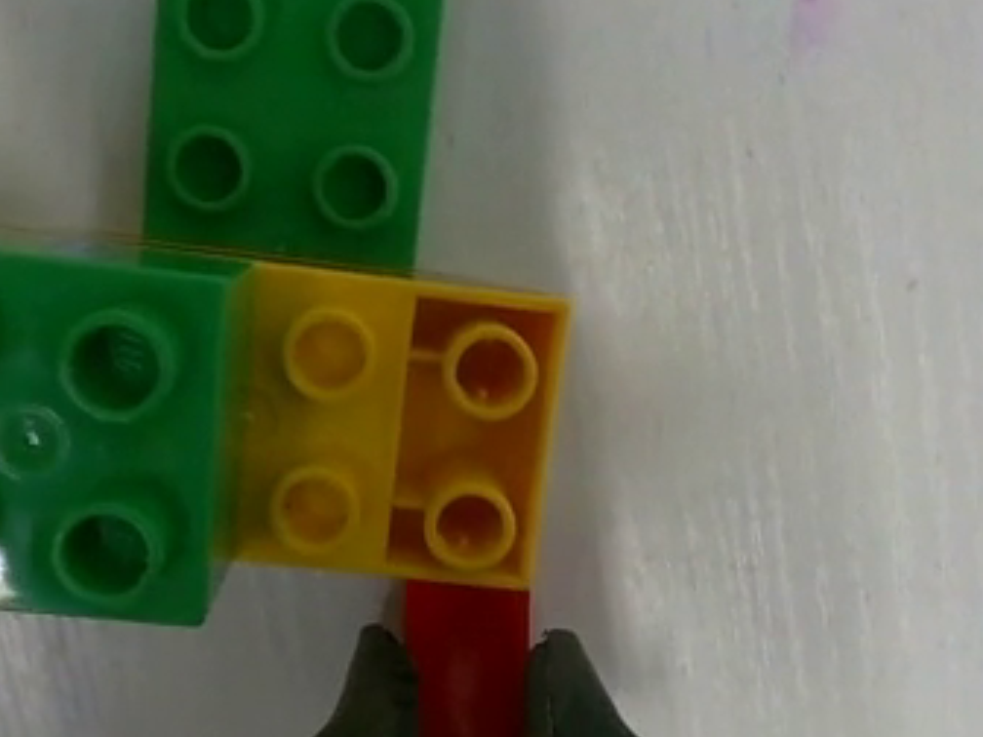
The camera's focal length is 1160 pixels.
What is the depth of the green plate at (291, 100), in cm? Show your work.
Actual span: about 3.1 cm
Edges: (149, 92), (432, 122)
Span in the image = sqrt((432 - 149)^2 + (122 - 92)^2) = 285 px
Distance = focal length * actual span / span in the image = 1160 * 3.1 / 285 = 12.6 cm
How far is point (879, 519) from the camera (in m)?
0.154
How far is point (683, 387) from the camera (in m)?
0.147
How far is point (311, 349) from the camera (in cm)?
11.5
